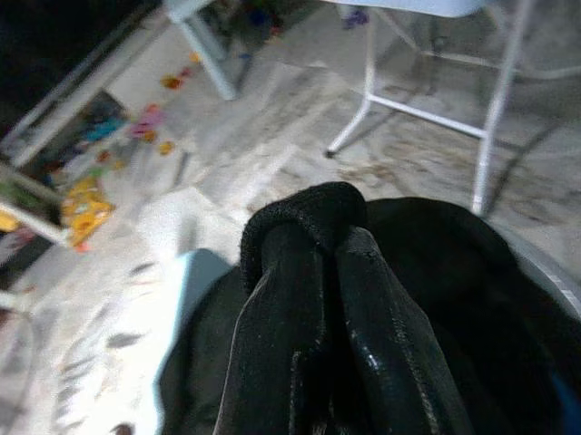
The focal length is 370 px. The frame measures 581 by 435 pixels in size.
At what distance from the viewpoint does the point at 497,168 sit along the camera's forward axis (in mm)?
976

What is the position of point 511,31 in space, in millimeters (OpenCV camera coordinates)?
(453, -386, 755)

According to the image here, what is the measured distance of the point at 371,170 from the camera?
1.155m

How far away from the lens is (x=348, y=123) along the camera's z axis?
1.309 m

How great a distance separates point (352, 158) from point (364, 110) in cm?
15.7

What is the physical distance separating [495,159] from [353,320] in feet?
3.578

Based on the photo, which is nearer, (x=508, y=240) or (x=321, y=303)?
(x=321, y=303)

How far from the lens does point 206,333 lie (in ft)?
1.051

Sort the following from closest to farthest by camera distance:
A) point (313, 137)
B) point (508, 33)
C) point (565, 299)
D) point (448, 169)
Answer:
point (565, 299) → point (508, 33) → point (448, 169) → point (313, 137)

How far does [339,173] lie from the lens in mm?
1208

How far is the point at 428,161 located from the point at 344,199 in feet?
3.514

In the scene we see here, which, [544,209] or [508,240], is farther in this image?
[544,209]

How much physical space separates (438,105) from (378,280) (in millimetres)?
1252

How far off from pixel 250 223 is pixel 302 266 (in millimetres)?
33

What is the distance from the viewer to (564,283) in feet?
0.926

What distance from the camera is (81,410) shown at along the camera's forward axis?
1.180 meters

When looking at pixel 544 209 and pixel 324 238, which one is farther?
pixel 544 209

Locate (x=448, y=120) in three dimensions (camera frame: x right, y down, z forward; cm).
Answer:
(40.4, -25.1, 95.2)

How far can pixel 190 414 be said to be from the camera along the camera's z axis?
28.2 cm

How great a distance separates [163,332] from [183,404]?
0.344 ft

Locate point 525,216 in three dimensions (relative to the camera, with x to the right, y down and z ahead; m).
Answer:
(0.569, -0.002, 0.892)

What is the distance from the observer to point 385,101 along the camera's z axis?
42.88 inches

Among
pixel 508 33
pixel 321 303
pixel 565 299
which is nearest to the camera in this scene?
pixel 321 303
